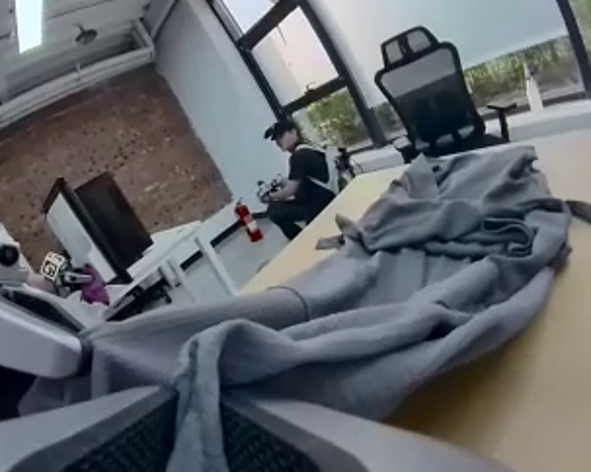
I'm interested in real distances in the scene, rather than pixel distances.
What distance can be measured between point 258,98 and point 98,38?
1.903 metres

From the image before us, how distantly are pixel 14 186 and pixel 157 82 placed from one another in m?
2.128

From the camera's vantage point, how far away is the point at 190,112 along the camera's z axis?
132.40 inches

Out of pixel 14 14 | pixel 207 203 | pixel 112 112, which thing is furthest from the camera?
pixel 207 203

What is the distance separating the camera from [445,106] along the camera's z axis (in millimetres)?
1669

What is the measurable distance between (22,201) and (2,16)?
69.49 inches

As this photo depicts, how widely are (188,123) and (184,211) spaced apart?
115.4 cm

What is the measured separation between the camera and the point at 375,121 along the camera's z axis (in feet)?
8.387

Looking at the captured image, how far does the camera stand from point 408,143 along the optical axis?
154.4 cm

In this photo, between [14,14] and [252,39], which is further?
[252,39]

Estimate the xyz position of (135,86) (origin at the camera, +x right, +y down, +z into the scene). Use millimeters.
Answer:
(-1811, -1858, 2958)

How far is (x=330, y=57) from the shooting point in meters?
2.361

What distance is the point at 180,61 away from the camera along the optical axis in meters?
2.924

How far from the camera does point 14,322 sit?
100mm

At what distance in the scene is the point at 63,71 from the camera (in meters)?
2.301

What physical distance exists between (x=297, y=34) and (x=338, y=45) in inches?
15.95

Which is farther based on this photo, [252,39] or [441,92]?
[252,39]

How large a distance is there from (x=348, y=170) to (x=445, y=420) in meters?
2.051

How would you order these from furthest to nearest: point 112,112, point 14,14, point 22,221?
point 112,112 > point 22,221 > point 14,14

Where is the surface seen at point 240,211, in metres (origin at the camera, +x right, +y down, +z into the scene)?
(-0.549, -0.254, 2.992)

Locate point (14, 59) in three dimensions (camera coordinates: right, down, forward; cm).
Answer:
(-237.2, -169.8, 161.6)

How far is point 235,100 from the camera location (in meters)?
2.905
